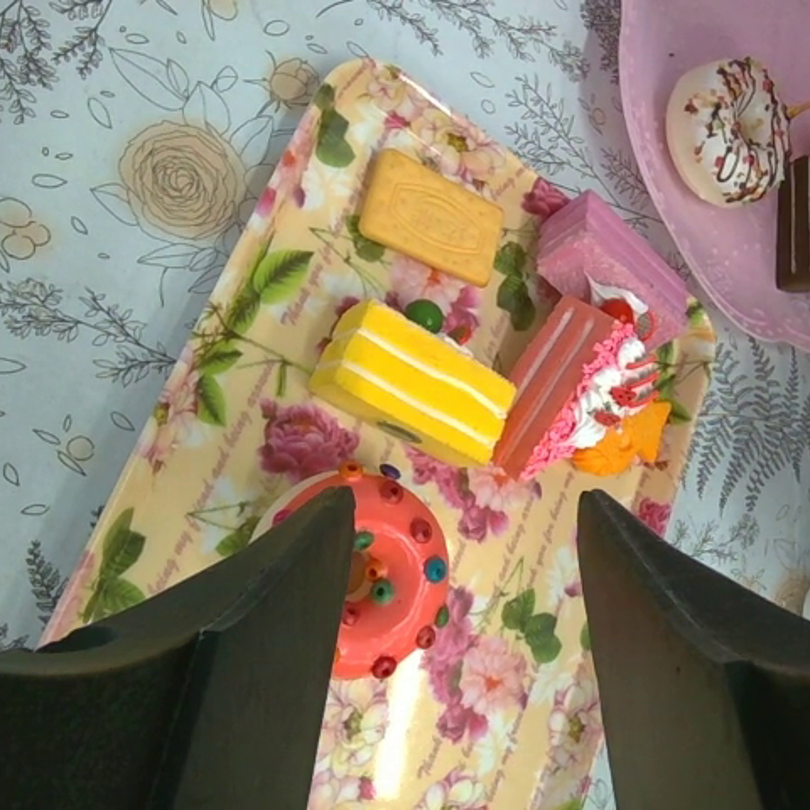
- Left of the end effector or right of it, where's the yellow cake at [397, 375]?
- Left.
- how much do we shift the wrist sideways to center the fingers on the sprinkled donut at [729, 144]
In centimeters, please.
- Right by 12 cm.
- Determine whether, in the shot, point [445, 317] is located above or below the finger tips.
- Above.
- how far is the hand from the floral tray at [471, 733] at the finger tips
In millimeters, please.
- Around 170 mm.
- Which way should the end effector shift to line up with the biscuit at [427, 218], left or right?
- Left.
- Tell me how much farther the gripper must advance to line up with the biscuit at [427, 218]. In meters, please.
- Around 0.15 m.
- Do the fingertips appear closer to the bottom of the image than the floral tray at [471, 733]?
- No.
